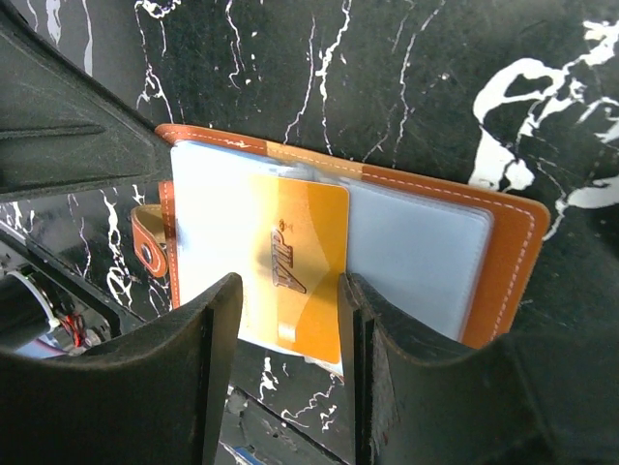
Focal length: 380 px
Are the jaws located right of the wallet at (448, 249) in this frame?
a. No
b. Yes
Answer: a. No
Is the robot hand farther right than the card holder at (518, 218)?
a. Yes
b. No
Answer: b. No
